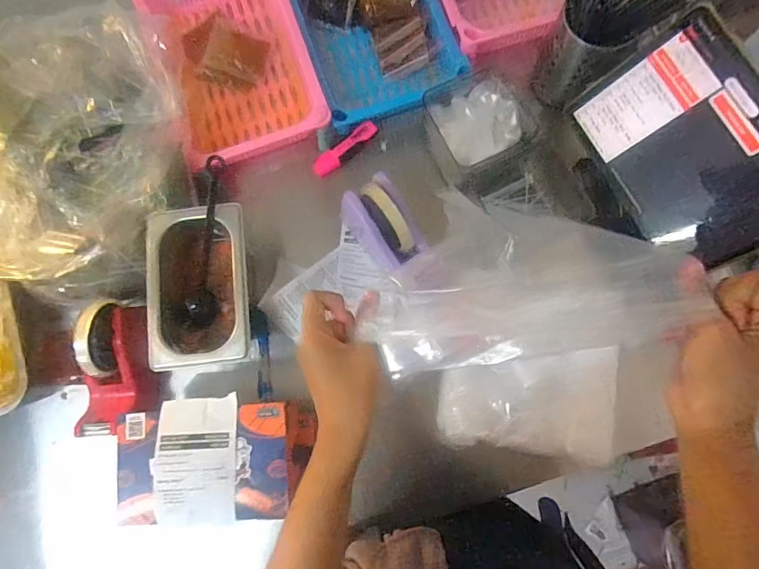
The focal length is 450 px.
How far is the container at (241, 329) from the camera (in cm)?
52.7
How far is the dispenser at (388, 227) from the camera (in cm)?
54.2
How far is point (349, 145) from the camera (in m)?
0.602
